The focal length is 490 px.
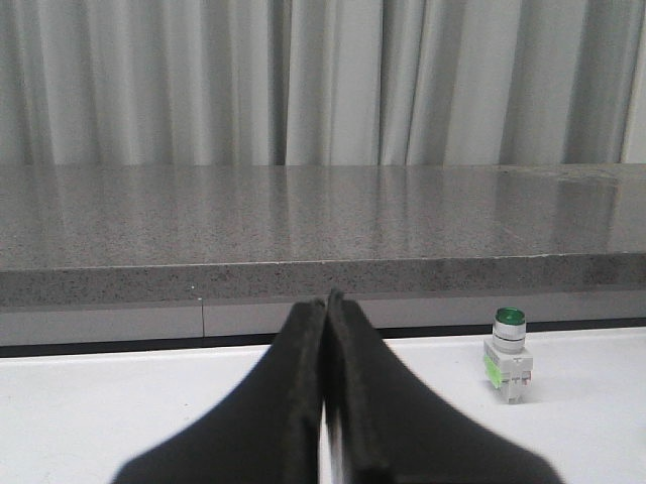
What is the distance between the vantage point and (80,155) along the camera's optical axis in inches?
42.79

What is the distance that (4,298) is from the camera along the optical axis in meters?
0.49

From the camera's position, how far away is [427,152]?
117.0cm

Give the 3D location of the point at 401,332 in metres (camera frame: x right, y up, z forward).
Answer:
(0.086, -0.126, 0.553)

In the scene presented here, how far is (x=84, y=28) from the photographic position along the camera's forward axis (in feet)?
3.40

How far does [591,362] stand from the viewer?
1.676ft

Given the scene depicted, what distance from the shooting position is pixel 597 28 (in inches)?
45.20

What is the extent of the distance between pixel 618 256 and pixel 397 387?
1.861 ft

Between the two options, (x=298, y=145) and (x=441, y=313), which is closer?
(x=441, y=313)

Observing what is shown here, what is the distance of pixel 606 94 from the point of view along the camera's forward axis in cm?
118.3

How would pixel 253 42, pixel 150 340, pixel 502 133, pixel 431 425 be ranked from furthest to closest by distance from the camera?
pixel 502 133
pixel 253 42
pixel 150 340
pixel 431 425

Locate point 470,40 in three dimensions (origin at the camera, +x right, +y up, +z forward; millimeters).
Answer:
(335, 408, 1137)

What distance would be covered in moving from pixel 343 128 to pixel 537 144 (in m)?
0.49

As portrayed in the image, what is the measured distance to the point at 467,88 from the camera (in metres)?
1.17

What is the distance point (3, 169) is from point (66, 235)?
570 mm

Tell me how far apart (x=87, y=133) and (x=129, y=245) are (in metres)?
0.64

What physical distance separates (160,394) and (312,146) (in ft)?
2.54

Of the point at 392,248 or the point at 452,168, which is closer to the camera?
the point at 392,248

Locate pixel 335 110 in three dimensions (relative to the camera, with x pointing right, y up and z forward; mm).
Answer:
(26, 246, 1112)

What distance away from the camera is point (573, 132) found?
1.20m

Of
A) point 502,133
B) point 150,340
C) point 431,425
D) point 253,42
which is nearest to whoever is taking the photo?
point 431,425

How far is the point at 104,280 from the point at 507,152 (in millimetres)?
1001

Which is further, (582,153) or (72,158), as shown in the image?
(582,153)
